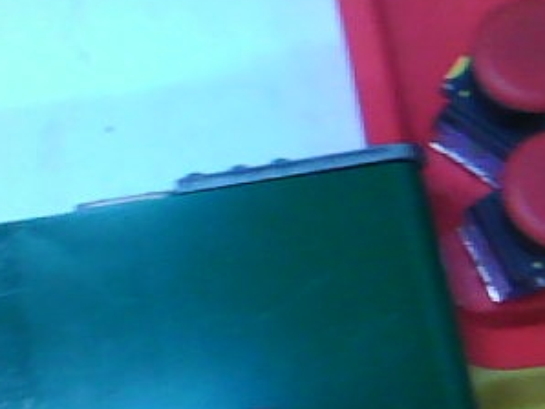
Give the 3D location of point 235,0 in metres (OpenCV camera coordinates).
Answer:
(-0.016, -0.086, 0.384)

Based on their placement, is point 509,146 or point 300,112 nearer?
point 509,146

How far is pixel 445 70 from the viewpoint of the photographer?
371 mm

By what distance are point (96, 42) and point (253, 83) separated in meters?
0.069

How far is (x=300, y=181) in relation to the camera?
283mm

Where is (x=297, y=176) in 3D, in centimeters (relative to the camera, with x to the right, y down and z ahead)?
(0.8, -0.9, 28.4)

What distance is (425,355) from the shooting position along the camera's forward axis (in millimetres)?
269

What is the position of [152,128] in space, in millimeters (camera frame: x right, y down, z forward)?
(-49, -31, 366)

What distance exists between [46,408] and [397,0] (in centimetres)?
22.2

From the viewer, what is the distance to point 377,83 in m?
0.338

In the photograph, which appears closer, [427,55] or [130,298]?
[130,298]

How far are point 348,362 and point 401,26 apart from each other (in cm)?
16.6

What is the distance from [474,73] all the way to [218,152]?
0.112m

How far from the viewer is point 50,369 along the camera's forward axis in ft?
0.869

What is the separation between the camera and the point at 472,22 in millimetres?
378

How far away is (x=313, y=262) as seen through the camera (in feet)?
0.905

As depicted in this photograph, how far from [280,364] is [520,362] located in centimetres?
9.0

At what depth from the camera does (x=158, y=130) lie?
0.366 meters

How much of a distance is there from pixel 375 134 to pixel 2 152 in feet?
0.493

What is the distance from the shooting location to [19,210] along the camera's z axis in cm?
35.5

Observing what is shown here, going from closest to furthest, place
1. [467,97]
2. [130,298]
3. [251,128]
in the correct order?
[130,298] < [467,97] < [251,128]

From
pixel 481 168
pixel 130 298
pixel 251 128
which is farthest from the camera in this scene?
pixel 251 128

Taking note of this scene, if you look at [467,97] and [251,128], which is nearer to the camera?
[467,97]
